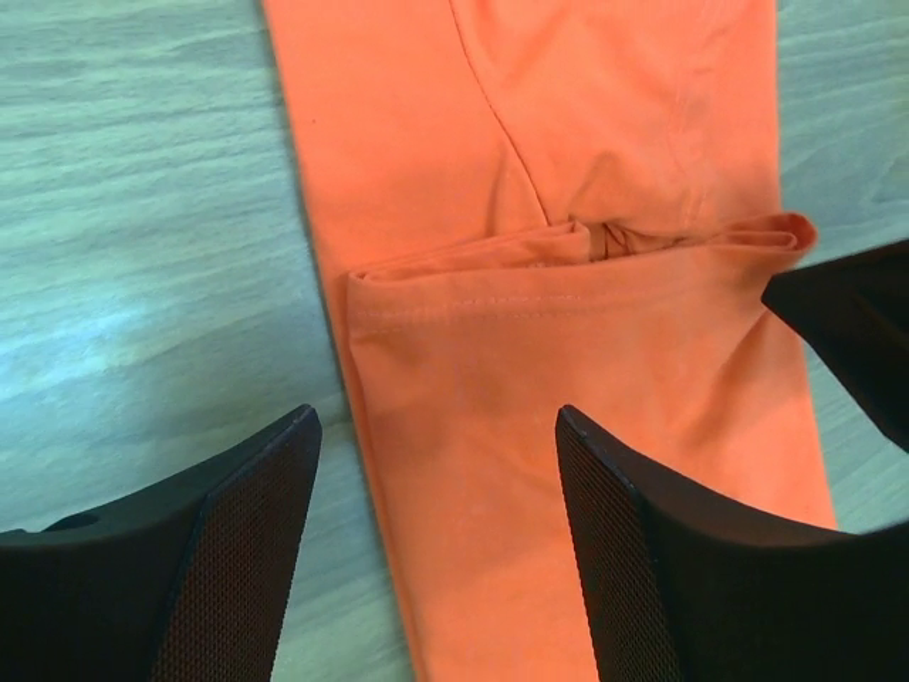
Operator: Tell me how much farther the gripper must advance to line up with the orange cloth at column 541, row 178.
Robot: 4.0 in
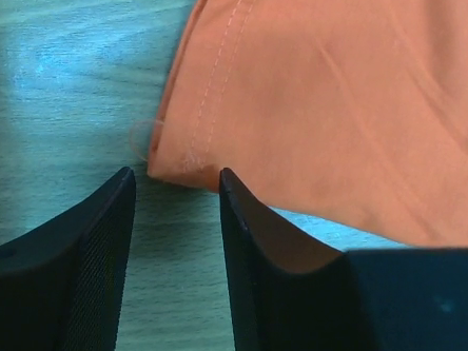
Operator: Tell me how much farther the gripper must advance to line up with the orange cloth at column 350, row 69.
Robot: 1.5 in
